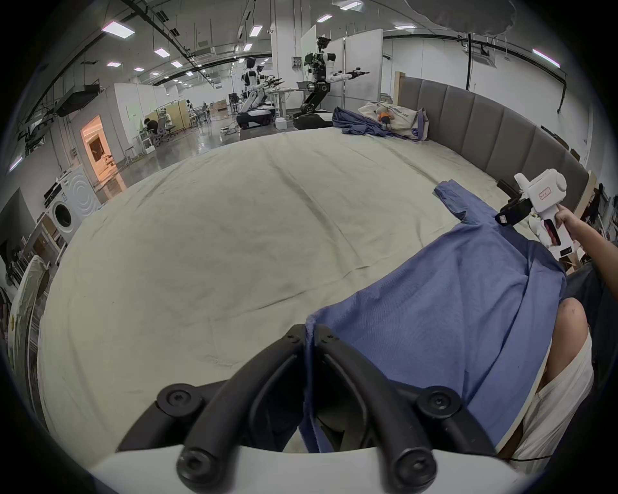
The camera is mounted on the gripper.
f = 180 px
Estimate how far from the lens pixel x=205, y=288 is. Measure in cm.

21.6 centimeters

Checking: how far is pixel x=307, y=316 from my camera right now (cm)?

19.1 centimeters

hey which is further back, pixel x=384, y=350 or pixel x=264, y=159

Pixel x=264, y=159

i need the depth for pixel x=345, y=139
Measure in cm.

64.6 centimeters

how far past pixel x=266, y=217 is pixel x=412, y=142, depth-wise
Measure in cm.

35.7 centimeters

